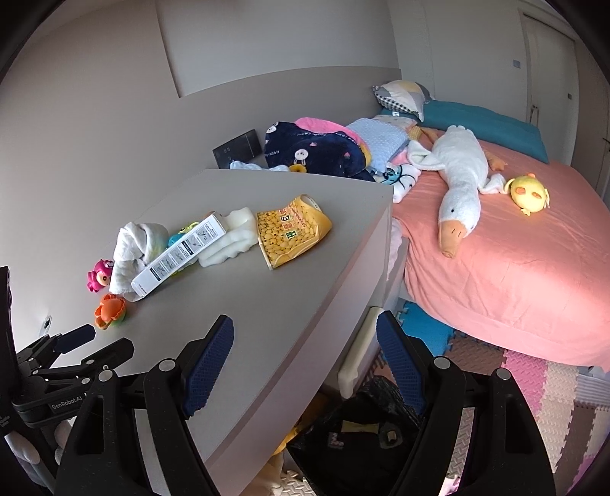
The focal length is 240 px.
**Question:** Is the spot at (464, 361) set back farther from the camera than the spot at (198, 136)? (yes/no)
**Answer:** Yes

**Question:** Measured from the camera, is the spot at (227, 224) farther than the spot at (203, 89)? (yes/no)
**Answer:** No

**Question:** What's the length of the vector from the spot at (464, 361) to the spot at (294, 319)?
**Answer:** About 36.1 inches

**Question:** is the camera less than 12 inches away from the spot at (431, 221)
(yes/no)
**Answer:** No

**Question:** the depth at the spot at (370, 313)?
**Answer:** About 20.9 inches

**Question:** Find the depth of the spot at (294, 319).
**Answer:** About 7.9 inches

